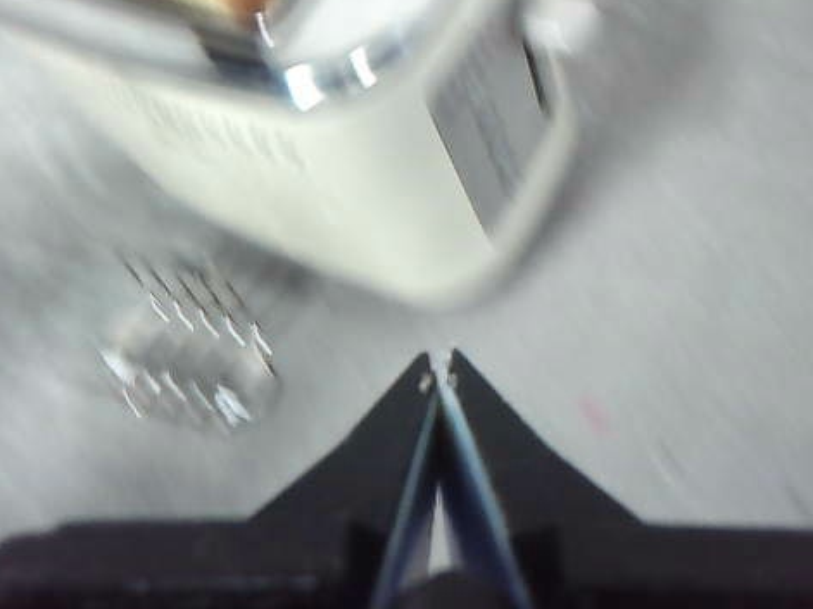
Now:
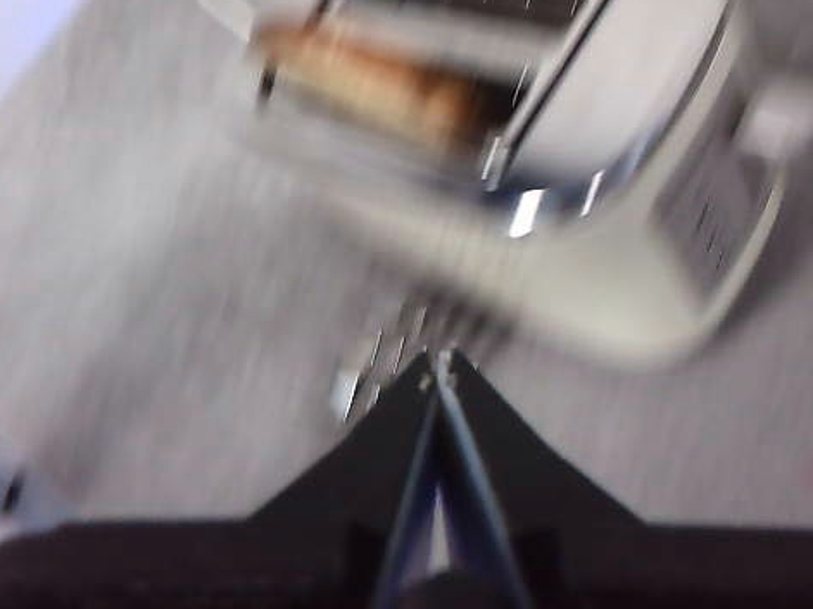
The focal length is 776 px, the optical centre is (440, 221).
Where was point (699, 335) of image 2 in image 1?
[491, 268]
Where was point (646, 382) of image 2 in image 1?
[440, 322]
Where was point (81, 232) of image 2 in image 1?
out of view
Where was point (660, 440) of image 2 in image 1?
hidden
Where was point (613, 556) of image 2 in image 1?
on the gripper
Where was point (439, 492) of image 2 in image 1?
on the gripper
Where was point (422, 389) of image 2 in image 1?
on the gripper
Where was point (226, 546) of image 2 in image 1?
on the gripper
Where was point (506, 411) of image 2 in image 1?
on the gripper
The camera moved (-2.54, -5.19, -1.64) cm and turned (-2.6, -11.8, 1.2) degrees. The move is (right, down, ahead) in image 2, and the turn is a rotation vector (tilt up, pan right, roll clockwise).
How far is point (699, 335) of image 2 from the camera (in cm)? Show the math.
Match in image 1: (491, 268)
Lens distortion: small
Corrected for the turn = (491, 268) rotated by (2.6, 11.8, -1.2) degrees = (657, 231)
Disparity in y = 231 - 335 = -104 px
Pixels from centre = 231 - 221 = 10 px
Depth = (focal length × move down - pixels from centre × move ahead) / disparity = (776 × (-5.19) - 10 × (-1.64)) / (-104) = (-4027.44 - (-16.4)) / (-104) = -4011.04 / (-104) = 38.6 cm
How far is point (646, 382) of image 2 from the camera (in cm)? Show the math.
Match in image 1: (440, 322)
Lens distortion: small
Corrected for the turn = (440, 322) rotated by (2.6, 11.8, -1.2) degrees = (604, 286)
Disparity in y = 286 - 382 = -96 px
Pixels from centre = 286 - 221 = 65 px
Depth = (focal length × move down - pixels from centre × move ahead) / disparity = (776 × (-5.19) - 65 × (-1.64)) / (-96) = (-4027.44 - (-106.6)) / (-96) = -3920.84 / (-96) = 40.8 cm
